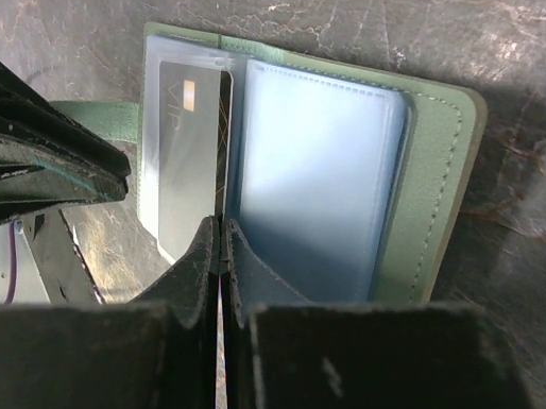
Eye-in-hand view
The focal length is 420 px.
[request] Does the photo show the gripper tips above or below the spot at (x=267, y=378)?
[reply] Above.
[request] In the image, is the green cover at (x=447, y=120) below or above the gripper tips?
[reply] Above.
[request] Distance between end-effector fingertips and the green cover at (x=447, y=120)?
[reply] 8.3 cm.
